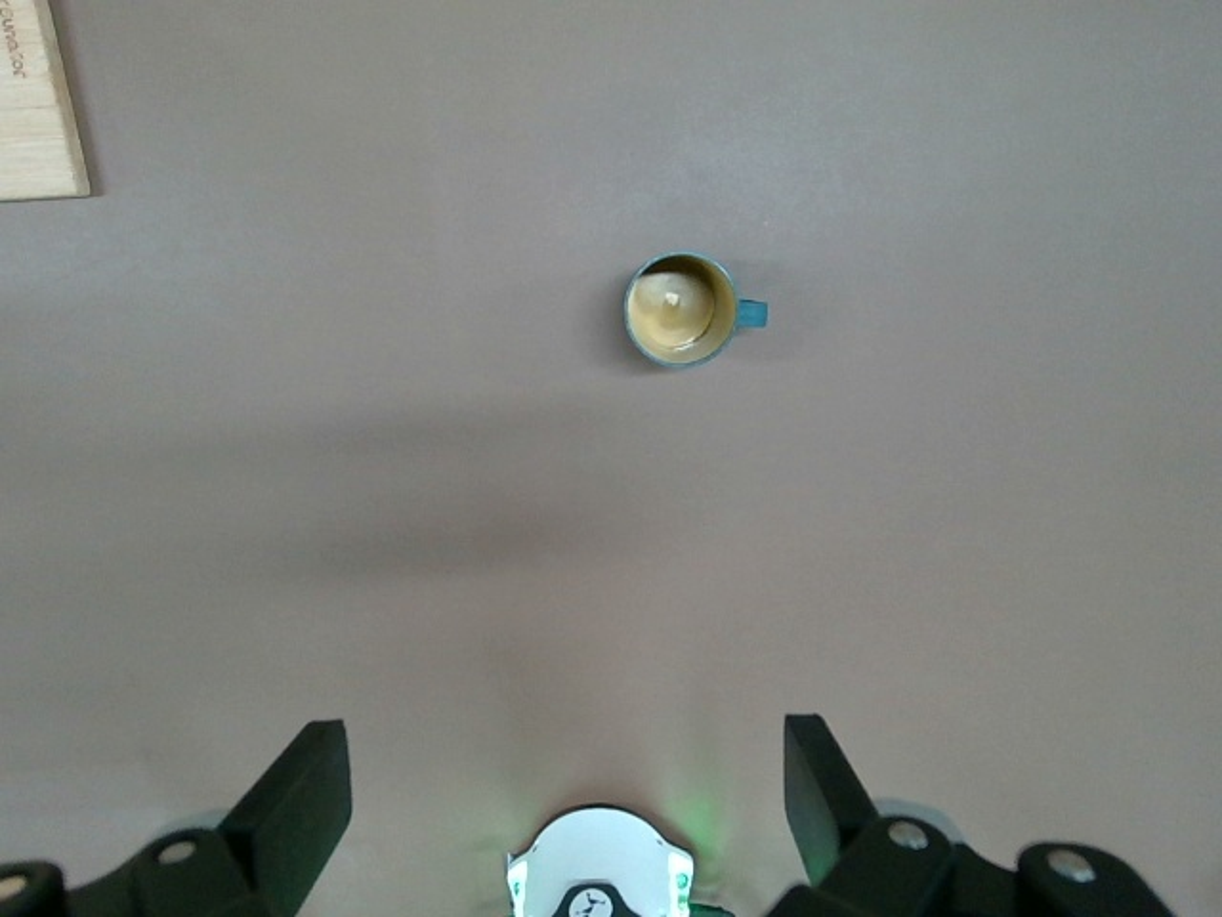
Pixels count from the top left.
the cup width across (cm) = 9
the cup at (x=684, y=310) distance from the handle at (x=753, y=314) (cm) = 6
